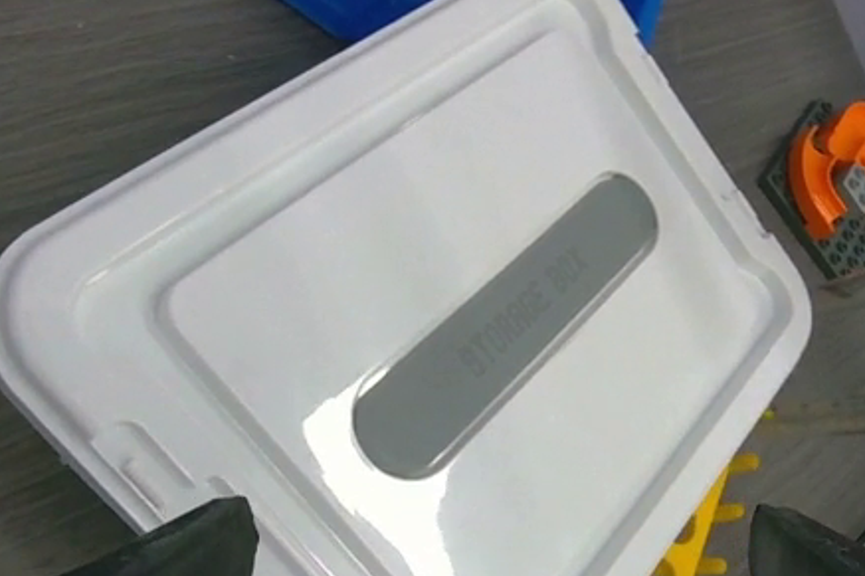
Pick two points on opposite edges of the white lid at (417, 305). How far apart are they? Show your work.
Real size ≈ 21.3 cm
Opposite edges: (232, 115), (660, 554)
Size in the image = √((660 - 232)² + (554 - 115)²) = 613 px
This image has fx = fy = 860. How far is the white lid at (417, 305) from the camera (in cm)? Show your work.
Depth = focal length · real size / size in the image = 860 · 21.3 / 613 = 29.9 cm
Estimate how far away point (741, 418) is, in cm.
36.0
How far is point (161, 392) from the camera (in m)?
0.23
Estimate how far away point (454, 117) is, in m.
0.31
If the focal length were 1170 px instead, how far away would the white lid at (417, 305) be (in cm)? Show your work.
Depth = focal length · real size / size in the image = 1170 · 21.3 / 613 = 40.7 cm
